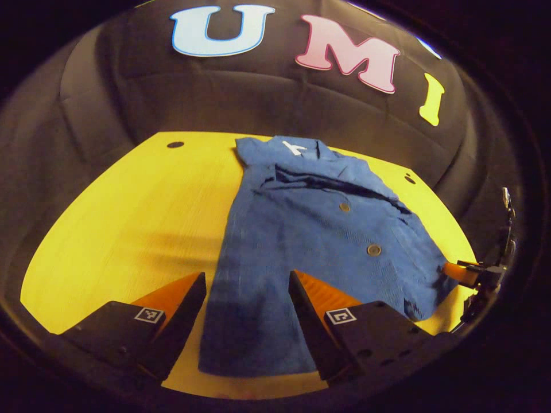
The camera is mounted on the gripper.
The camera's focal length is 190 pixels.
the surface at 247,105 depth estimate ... 497 millimetres
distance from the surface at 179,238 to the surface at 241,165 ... 248 millimetres
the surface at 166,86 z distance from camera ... 394 millimetres
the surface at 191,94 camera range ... 439 millimetres
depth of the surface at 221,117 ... 525 millimetres
